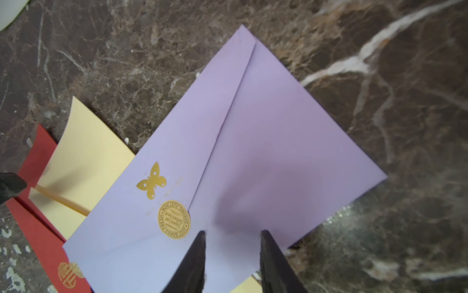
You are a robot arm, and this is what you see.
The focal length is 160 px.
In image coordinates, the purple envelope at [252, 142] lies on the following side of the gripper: right.
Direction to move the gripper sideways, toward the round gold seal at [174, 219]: left.
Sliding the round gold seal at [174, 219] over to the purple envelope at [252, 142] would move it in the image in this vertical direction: up.
